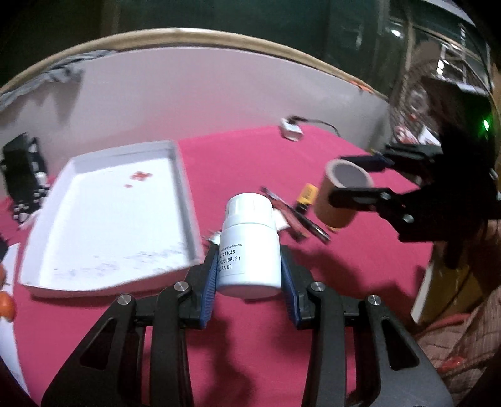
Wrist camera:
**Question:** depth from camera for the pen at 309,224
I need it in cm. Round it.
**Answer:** About 27 cm.

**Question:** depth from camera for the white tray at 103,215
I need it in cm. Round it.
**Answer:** About 23 cm.

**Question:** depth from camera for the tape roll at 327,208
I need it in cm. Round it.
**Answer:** About 16 cm.

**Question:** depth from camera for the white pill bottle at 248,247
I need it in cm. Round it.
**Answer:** About 9 cm.

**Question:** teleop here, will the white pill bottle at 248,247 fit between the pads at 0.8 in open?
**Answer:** No

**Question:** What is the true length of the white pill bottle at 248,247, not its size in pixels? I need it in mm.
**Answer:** Best guess, 60 mm.

